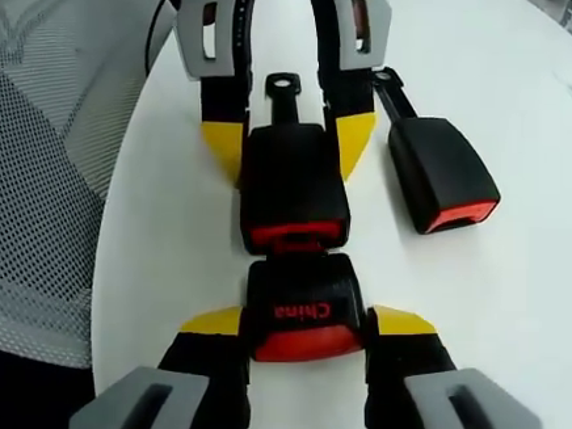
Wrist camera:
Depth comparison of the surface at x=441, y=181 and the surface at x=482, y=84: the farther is the surface at x=482, y=84.
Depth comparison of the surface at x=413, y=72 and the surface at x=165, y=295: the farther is the surface at x=413, y=72.
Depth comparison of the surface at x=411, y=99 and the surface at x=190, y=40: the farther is the surface at x=411, y=99.
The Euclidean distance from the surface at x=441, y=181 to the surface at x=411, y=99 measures 11 cm.
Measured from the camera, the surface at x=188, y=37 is 9 cm away.
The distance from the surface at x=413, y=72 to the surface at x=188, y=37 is 22 cm.
